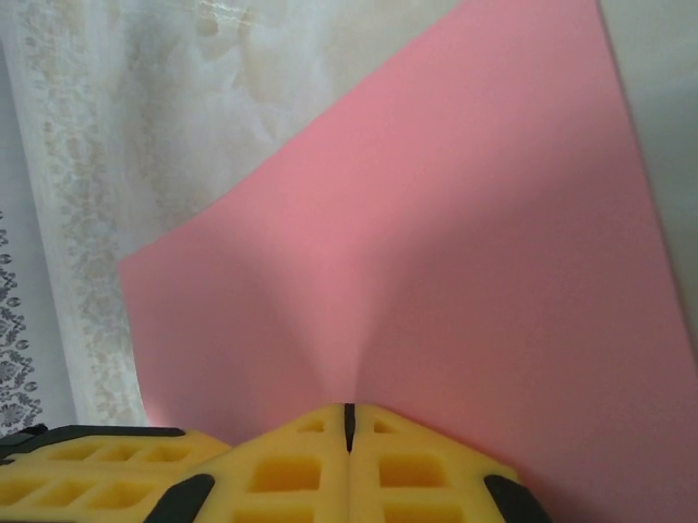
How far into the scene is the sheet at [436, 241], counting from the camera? 2.9 inches
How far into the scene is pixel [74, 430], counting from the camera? 4.7 inches
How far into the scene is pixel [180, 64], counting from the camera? 5.5 inches
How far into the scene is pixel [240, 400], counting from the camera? 5.6 inches
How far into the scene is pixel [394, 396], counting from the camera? 3.4 inches
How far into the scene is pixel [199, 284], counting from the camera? 6.1 inches
